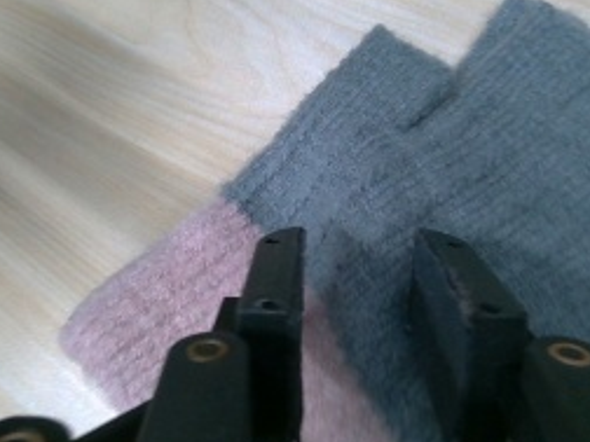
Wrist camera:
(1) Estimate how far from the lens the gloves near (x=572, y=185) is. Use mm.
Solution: about 99 mm
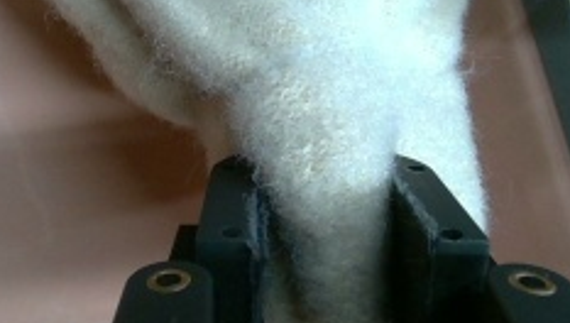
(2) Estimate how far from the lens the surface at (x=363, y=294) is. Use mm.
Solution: about 89 mm
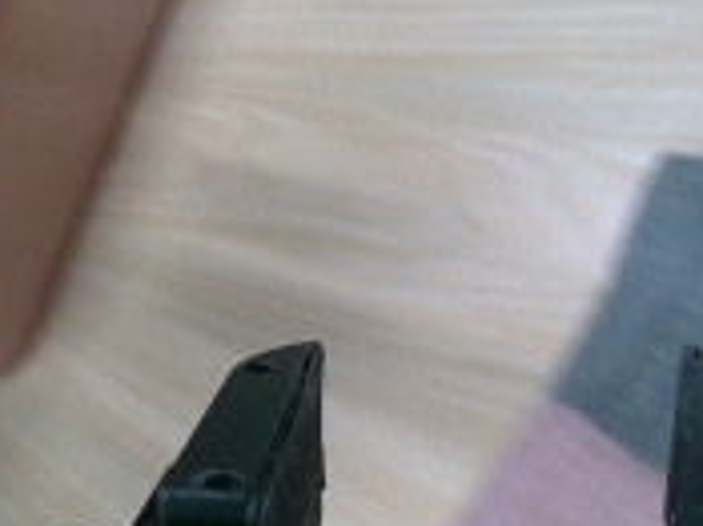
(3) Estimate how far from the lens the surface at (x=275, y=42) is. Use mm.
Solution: about 355 mm
